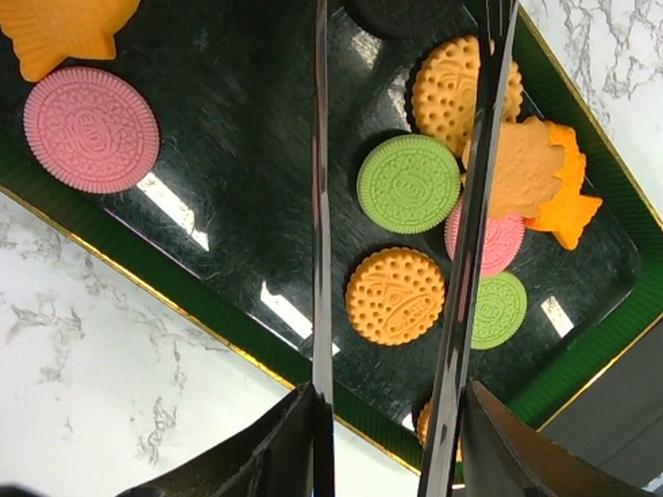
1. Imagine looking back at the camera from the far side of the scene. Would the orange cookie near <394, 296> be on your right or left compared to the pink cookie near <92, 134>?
left
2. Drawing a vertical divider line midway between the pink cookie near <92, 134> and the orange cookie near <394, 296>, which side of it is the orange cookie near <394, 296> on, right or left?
right
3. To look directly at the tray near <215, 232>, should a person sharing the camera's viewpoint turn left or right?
left
